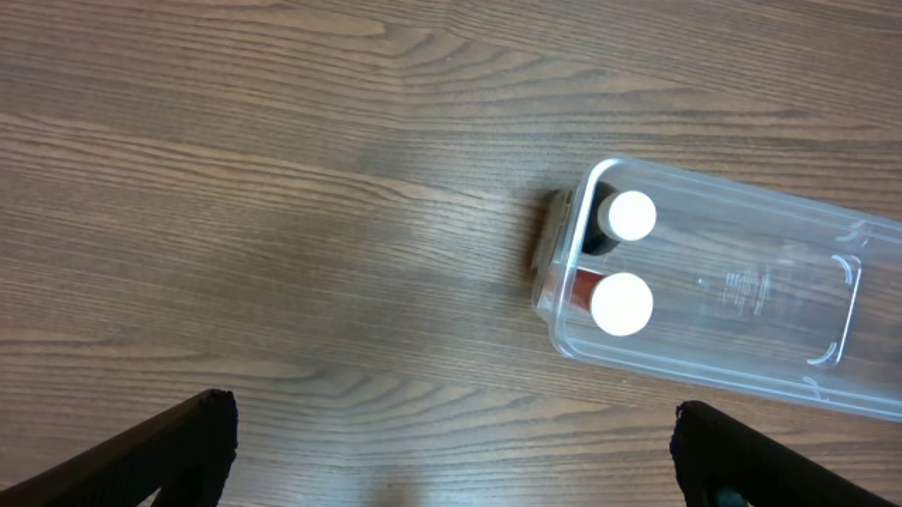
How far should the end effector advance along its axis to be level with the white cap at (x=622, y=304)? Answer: Around 0.141 m
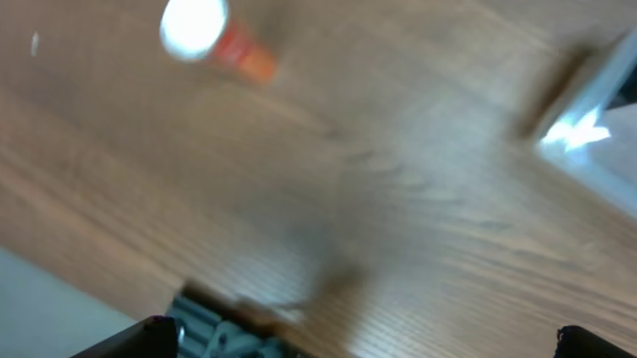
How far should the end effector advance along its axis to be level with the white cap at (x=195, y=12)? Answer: Around 0.171 m
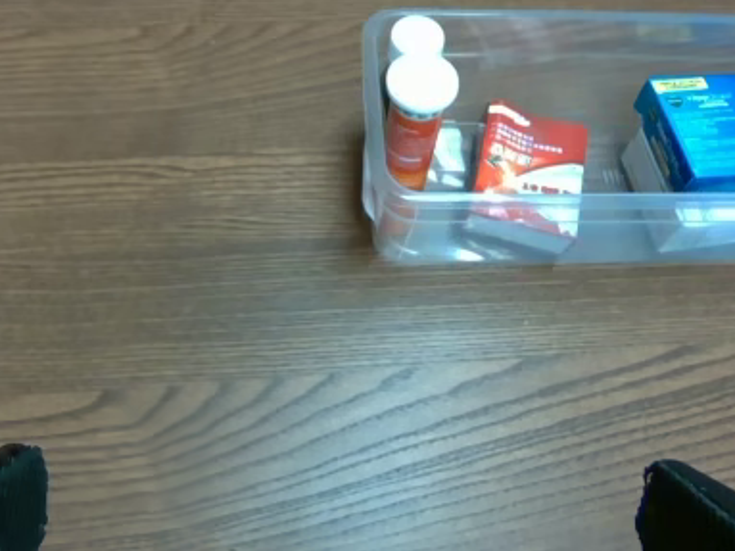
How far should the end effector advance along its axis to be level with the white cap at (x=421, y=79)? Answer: Around 0.233 m
